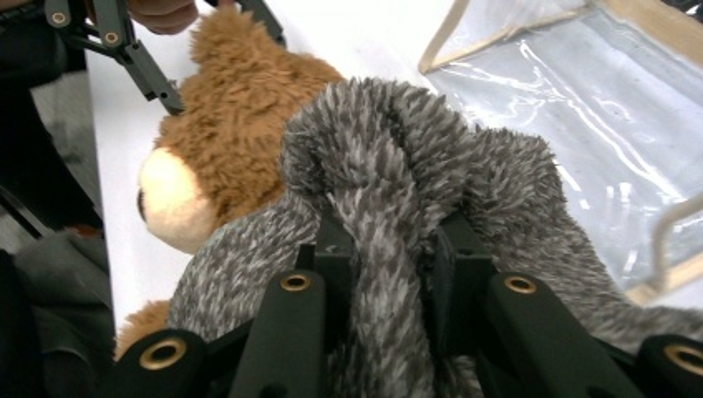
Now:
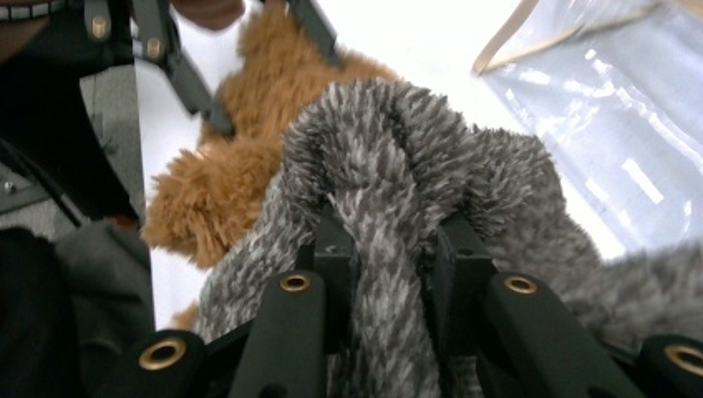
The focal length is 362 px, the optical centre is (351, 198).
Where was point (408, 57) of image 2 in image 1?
[358, 59]
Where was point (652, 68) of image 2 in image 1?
[579, 65]
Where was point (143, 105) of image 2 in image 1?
[98, 114]
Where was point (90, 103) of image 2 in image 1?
[50, 111]
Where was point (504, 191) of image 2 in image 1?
moved
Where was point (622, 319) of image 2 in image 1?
hidden
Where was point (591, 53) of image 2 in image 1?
[526, 52]
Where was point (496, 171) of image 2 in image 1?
moved
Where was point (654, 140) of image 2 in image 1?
[579, 131]
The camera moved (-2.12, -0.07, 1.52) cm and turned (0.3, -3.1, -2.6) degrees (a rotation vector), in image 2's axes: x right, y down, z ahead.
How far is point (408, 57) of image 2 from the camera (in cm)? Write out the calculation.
In image 1: (358, 59)
Lens distortion: small
With the camera's turn undone = (358, 59) rotated by (-0.3, 3.1, 2.6) degrees = (384, 62)
Disparity in x = 384 - 408 = -24 px
Pixels from centre = 384 - 351 = 33 px
Depth = (focal length · move right - pixels from centre · move ahead) / disparity = (362 · (-2.12) - 33 · 1.52) / (-24) = (-767.44 - 50.16) / (-24) = -817.6 / (-24) = 34.1 cm
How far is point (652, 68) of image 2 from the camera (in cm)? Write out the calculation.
In image 1: (579, 65)
Lens distortion: small
With the camera's turn undone = (579, 65) rotated by (-0.3, 3.1, 2.6) degrees = (613, 74)
Disparity in x = 613 - 652 = -39 px
Pixels from centre = 613 - 351 = 262 px
Depth = (focal length · move right - pixels from centre · move ahead) / disparity = (362 · (-2.12) - 262 · 1.52) / (-39) = (-767.44 - 398.24) / (-39) = -1165.68 / (-39) = 29.9 cm
